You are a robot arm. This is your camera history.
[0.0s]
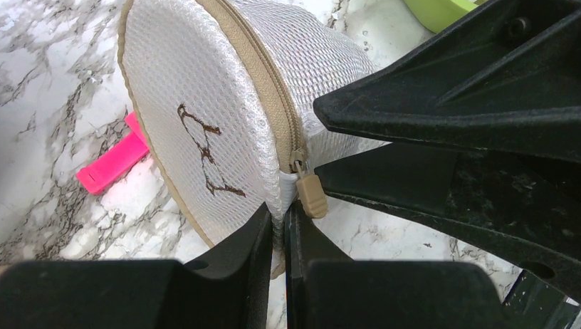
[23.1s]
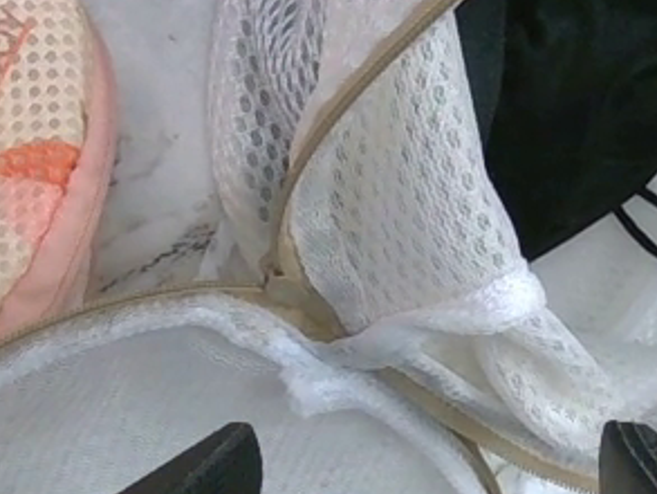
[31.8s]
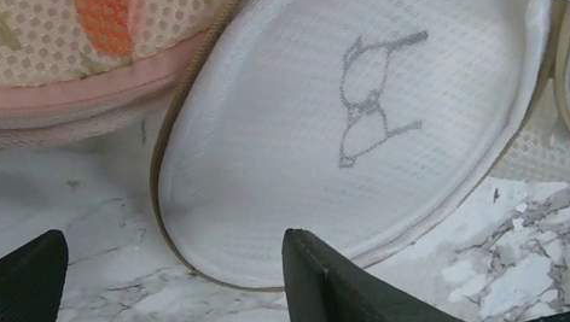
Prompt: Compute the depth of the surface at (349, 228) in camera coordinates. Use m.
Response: 0.237

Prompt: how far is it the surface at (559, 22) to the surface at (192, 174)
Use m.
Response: 0.144

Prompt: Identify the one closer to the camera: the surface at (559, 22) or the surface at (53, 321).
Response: surface at (53, 321)

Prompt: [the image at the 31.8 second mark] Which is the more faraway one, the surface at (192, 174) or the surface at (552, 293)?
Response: surface at (552, 293)

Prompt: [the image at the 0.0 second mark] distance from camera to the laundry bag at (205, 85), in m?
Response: 0.132

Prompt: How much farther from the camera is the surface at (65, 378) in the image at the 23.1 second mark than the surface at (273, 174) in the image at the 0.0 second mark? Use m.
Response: 0.083

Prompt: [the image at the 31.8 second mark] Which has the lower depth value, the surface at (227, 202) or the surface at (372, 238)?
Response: surface at (227, 202)

